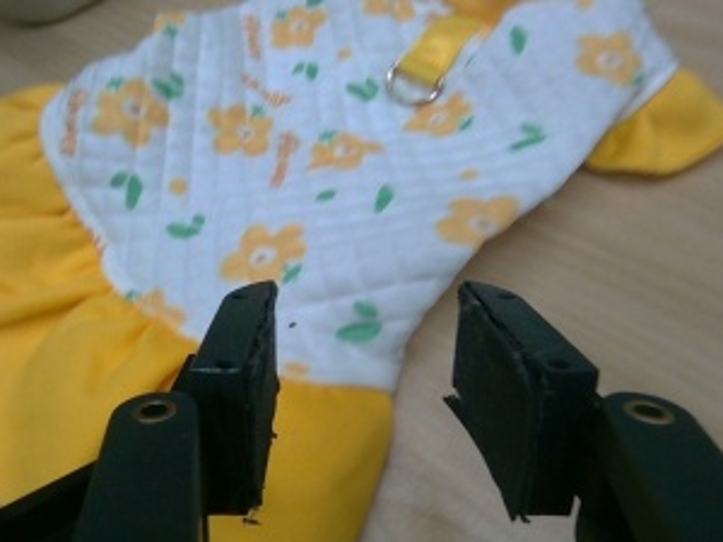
Determine the distance from the yellow sleeve located at x=683, y=126 to the garment located at x=225, y=165. It comes to 178 millimetres.
From this photo, how wide is the yellow sleeve located at x=683, y=126? Just about 28 millimetres.
